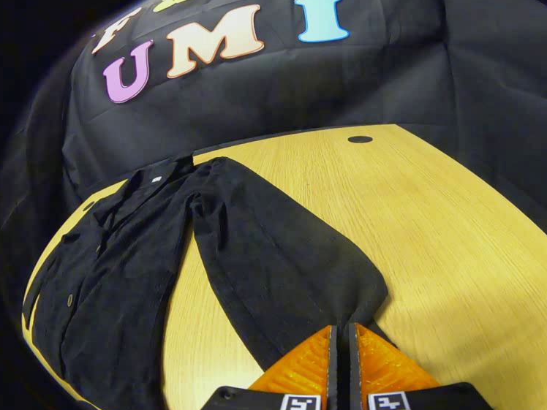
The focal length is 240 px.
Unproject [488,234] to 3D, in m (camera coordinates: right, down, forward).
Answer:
(0.200, 0.023, 0.161)

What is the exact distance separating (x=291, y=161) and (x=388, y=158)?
16.3 centimetres

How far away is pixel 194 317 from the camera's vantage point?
171mm

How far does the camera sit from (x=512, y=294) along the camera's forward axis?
0.330 feet

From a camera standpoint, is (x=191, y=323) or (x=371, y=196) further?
(x=371, y=196)

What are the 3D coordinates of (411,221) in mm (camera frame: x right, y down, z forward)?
(132, 14, 205)

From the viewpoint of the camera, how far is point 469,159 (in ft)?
2.18

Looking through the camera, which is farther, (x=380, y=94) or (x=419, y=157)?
(x=380, y=94)

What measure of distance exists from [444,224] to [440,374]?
0.16 meters

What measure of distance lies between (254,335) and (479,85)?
939mm

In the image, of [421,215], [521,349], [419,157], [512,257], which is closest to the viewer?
[521,349]

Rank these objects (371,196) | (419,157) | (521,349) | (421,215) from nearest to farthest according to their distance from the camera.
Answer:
(521,349) → (421,215) → (371,196) → (419,157)

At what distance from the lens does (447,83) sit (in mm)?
616

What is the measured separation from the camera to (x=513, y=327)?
79 mm

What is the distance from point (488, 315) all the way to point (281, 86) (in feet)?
2.80

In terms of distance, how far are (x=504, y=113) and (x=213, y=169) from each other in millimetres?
816

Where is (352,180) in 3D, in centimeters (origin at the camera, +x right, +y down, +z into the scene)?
(10.2, -3.9, 30.4)

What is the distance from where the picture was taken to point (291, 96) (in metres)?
0.76

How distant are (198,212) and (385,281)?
0.788 ft

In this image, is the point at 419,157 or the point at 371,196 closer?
the point at 371,196

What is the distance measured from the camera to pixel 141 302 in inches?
7.67

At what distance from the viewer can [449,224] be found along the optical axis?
188 mm

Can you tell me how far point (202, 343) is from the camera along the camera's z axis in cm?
14.7
